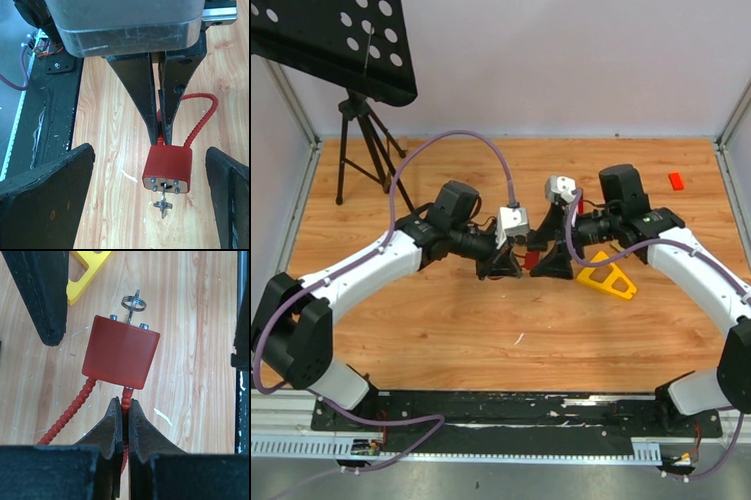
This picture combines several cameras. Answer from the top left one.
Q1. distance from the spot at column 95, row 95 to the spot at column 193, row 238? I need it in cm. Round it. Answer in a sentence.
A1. The spot at column 95, row 95 and the spot at column 193, row 238 are 30 cm apart.

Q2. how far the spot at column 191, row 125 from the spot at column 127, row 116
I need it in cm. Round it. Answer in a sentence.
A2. The spot at column 127, row 116 lies at a distance from the spot at column 191, row 125 of about 11 cm.

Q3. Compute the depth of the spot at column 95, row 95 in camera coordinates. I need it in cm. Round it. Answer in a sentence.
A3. From the lens, the spot at column 95, row 95 is about 44 cm away.

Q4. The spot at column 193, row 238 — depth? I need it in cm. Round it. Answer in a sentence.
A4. The picture puts the spot at column 193, row 238 at a depth of 30 cm.

